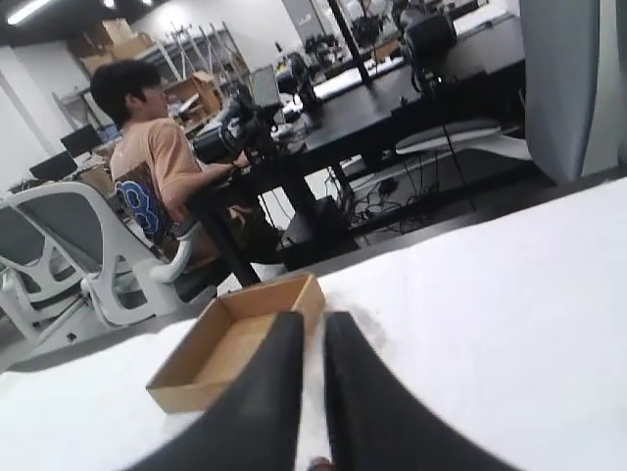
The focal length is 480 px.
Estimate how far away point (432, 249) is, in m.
0.57
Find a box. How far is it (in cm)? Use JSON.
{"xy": [212, 355], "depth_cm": 56.8}
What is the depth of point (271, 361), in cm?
9.0
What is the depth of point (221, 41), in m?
6.99
